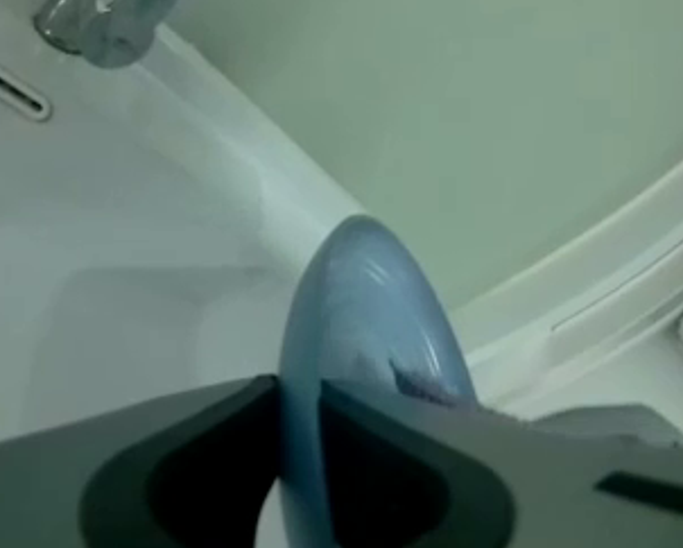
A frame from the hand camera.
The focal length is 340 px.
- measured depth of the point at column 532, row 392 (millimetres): 2607
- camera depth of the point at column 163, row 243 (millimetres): 274
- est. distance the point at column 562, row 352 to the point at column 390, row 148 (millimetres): 1937
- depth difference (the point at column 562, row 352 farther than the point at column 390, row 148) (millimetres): 1333
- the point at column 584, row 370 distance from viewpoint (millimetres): 2576
